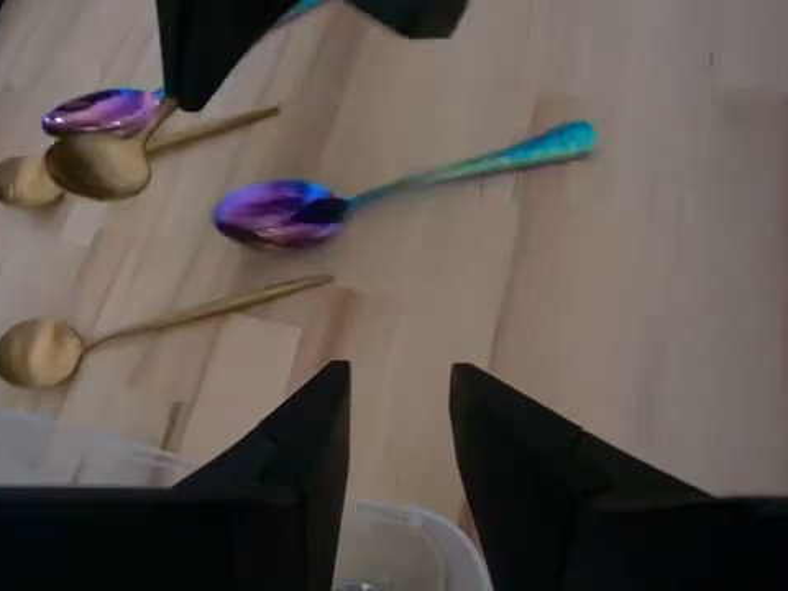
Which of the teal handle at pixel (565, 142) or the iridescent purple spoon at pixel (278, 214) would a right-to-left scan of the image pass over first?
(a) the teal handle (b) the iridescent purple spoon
a
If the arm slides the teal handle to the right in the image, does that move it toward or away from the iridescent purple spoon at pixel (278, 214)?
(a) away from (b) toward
a
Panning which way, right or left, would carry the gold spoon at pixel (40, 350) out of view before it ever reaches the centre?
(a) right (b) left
a
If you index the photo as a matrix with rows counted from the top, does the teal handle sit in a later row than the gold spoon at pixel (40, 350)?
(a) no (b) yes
a
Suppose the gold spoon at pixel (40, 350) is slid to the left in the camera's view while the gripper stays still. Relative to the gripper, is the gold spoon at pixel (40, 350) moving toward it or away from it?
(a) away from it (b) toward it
a
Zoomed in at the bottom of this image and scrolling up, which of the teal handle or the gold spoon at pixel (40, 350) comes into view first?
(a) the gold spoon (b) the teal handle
a
